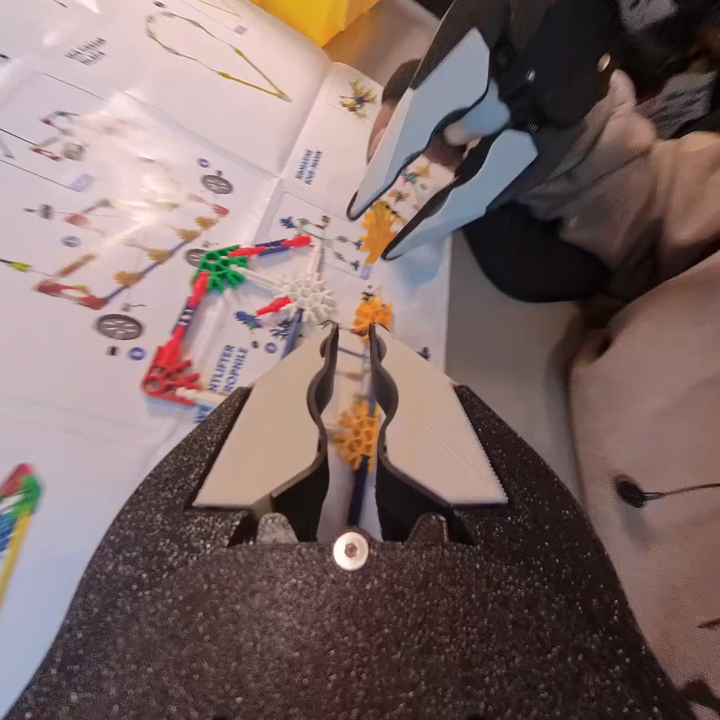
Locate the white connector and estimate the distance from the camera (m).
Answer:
[309,296], 0.187 m

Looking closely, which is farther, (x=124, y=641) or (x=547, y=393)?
(x=547, y=393)

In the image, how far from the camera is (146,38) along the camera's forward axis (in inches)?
8.28

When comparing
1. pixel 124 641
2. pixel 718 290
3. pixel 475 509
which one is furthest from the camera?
pixel 718 290

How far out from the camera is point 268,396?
92 mm

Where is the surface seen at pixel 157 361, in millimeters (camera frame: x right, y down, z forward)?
(-95, 1, 141)

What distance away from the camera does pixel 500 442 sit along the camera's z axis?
0.254 ft

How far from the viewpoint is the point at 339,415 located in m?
0.17

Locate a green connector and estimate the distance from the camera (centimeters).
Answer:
(218, 267), 16.9 centimeters

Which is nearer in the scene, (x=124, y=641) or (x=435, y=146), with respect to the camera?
(x=124, y=641)

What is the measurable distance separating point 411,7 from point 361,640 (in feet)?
2.10

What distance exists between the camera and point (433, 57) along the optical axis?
0.470ft

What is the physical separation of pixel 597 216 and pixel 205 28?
0.36 metres

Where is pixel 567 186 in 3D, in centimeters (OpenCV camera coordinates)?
(18.1, -15.1, 26.4)

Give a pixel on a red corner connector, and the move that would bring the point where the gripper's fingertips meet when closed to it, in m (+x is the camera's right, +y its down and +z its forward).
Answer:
(167, 374), offset (-0.090, 0.021, -0.011)

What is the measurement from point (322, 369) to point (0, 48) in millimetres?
265

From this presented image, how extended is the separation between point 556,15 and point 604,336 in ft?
0.75

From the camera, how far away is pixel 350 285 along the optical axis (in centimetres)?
20.7

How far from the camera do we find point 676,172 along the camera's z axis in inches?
10.20

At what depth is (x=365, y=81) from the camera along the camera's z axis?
0.989 feet
